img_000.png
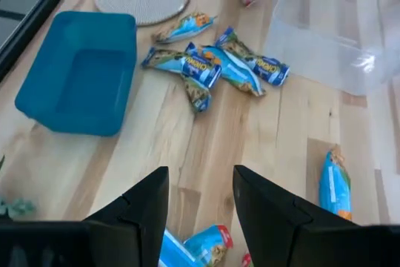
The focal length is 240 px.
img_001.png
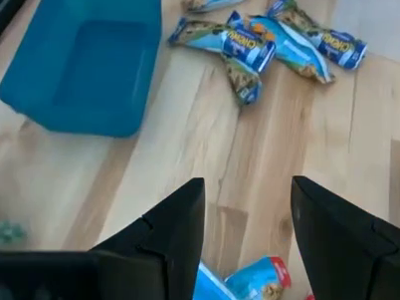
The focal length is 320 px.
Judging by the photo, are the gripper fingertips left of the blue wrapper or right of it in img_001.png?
left
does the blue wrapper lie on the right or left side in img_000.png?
right
